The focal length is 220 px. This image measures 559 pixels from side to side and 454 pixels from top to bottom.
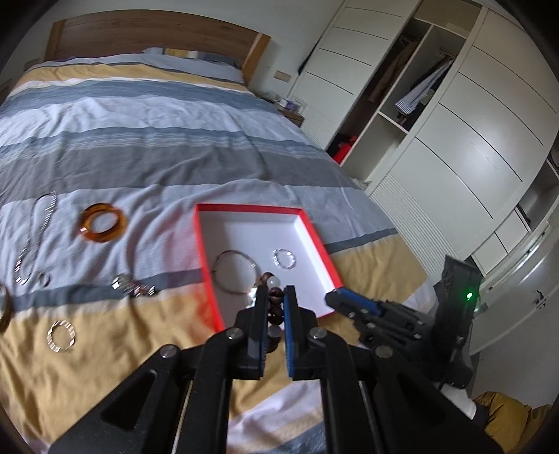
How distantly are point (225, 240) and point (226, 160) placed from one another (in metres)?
0.24

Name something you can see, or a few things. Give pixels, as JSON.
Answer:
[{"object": "small silver band", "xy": [62, 336]}, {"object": "amber bangle", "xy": [103, 227]}, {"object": "silver chain necklace", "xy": [33, 241]}]

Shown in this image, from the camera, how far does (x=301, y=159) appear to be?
67.9cm

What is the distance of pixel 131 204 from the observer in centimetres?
29.3

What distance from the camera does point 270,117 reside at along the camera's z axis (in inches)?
34.89

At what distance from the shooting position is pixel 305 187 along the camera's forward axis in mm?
551

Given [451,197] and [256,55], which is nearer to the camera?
[451,197]

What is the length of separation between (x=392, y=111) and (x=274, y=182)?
4.481 feet

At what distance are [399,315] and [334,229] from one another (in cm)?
30.0

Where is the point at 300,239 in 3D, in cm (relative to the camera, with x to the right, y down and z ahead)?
(4.7, 0.8, 41.8)

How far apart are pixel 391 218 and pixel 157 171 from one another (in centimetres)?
131.0

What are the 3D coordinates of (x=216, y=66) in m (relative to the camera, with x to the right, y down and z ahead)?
(-0.423, -1.192, 1.121)

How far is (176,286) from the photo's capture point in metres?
0.25

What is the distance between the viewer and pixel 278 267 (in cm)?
35.1

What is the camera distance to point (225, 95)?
3.027 feet

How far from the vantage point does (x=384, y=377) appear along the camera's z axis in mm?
48

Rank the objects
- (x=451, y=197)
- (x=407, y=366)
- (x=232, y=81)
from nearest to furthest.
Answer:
(x=407, y=366) → (x=451, y=197) → (x=232, y=81)

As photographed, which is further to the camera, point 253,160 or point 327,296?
point 253,160
